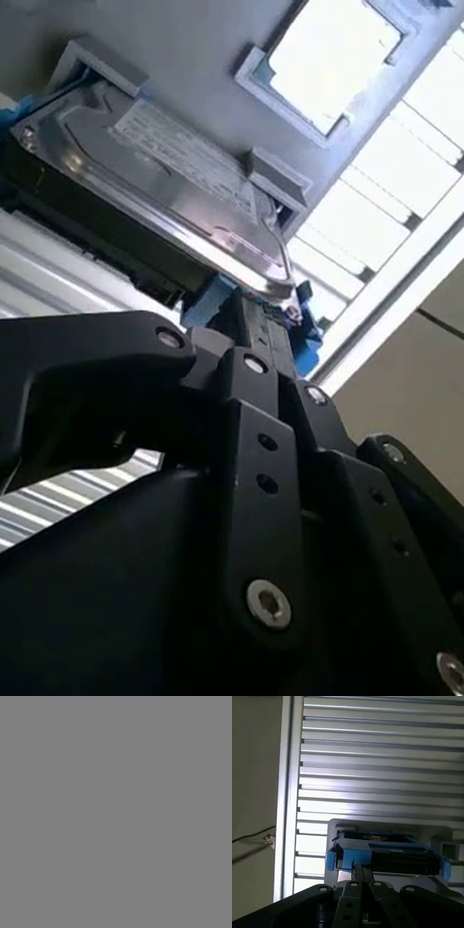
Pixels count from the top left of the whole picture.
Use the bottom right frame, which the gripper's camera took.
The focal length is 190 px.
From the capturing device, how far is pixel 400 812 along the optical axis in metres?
0.33

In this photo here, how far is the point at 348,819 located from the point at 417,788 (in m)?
0.13

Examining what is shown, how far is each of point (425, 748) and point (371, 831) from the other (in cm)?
17.2

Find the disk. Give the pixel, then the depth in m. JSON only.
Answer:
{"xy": [394, 858], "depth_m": 0.178}

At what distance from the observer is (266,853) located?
1.15 metres

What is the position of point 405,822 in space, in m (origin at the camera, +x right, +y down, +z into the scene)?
(0.101, 0.018, 0.332)

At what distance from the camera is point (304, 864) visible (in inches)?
13.29

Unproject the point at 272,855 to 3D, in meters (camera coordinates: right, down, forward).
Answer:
(-0.463, 0.268, 1.151)

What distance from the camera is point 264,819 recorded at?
3.753ft

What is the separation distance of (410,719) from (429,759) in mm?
78

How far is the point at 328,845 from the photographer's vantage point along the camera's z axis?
32.8 centimetres

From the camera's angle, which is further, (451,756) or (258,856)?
(258,856)

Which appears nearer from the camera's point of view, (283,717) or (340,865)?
(340,865)

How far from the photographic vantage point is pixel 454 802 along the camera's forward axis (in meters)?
0.33

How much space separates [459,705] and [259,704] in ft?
3.88

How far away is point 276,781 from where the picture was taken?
1147 millimetres

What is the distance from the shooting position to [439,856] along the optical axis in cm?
18.4

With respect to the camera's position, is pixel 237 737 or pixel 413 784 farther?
pixel 237 737
